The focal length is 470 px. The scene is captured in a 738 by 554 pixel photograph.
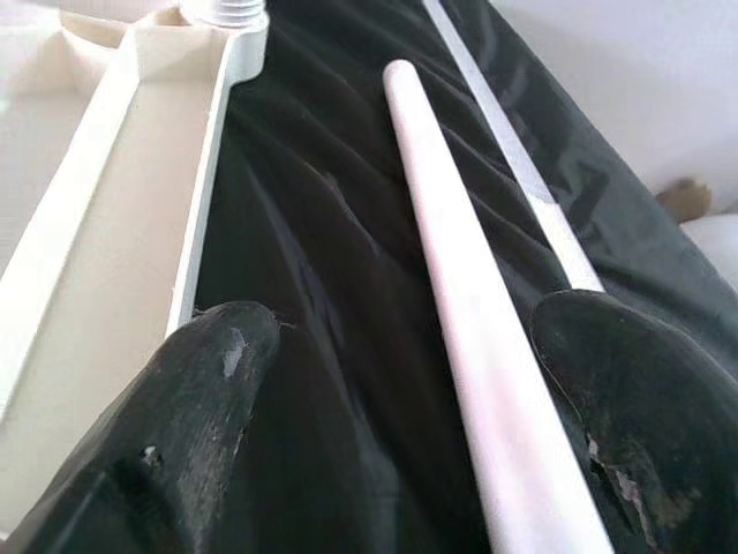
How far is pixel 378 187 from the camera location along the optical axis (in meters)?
0.25

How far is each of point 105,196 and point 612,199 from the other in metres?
0.34

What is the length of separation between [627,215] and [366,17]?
0.28 meters

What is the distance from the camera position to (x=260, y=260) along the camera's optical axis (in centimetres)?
19.2

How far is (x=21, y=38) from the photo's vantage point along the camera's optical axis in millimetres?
220

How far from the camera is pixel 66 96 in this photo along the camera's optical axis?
233mm

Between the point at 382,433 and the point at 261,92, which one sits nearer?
the point at 382,433

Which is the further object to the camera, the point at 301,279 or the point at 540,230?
the point at 540,230

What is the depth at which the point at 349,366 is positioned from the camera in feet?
0.57

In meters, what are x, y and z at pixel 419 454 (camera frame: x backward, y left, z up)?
(-0.157, -0.017, -0.062)

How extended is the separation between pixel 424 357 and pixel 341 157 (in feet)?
0.42

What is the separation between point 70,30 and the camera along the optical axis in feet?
0.75

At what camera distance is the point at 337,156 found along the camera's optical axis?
0.26m

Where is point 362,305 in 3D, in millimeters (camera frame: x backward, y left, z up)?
(-193, 3, -14)

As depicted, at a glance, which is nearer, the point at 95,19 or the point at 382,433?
the point at 382,433

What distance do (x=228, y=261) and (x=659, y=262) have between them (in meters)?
0.28

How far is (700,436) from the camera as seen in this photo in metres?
0.06

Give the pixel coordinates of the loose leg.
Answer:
(461, 290)
